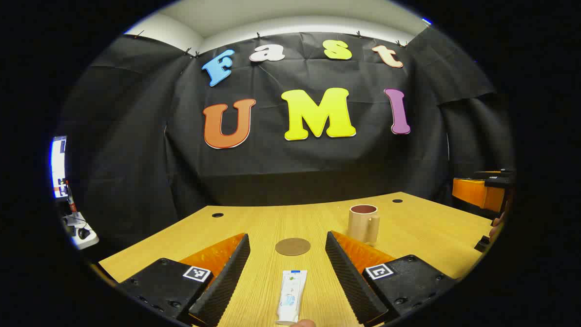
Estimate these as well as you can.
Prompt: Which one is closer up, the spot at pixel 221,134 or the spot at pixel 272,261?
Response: spot at pixel 272,261

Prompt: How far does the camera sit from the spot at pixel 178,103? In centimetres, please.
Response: 64.3

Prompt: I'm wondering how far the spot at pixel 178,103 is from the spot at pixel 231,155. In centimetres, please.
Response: 49.6

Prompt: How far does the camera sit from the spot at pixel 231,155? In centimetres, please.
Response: 69.2

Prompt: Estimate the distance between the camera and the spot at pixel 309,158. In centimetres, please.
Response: 69.7

